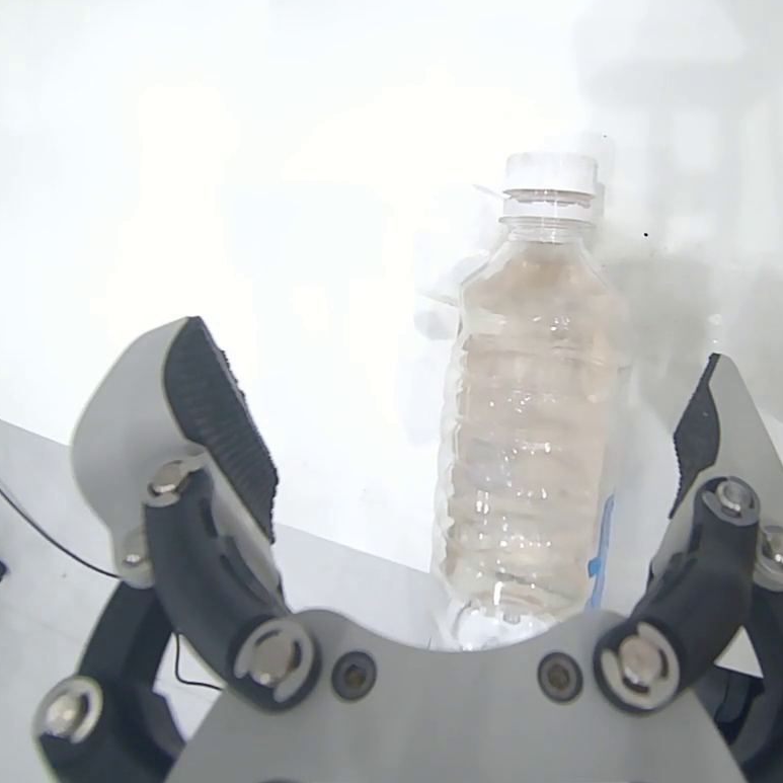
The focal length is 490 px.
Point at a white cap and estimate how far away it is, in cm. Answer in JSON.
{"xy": [557, 172], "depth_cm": 14.8}
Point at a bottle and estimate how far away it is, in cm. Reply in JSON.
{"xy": [535, 380], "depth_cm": 15.3}
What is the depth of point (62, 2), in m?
0.21
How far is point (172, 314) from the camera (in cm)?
23.0
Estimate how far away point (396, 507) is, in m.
0.23
